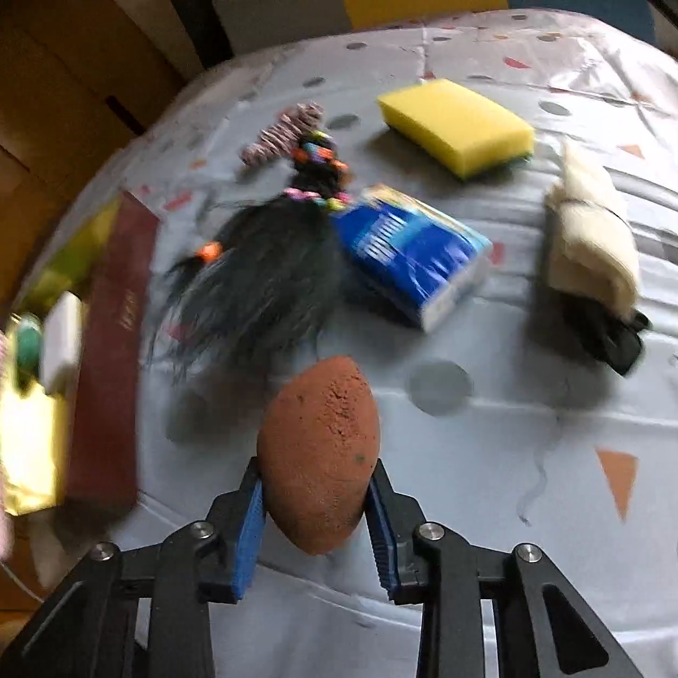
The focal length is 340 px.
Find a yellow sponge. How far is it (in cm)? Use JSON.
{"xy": [462, 128], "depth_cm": 14.8}
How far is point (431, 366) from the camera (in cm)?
14.2
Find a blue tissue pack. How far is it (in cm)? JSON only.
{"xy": [414, 253], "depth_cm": 13.5}
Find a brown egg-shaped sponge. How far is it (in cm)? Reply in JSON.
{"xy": [317, 444], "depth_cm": 9.8}
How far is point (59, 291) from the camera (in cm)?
32.3
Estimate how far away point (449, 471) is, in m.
0.12
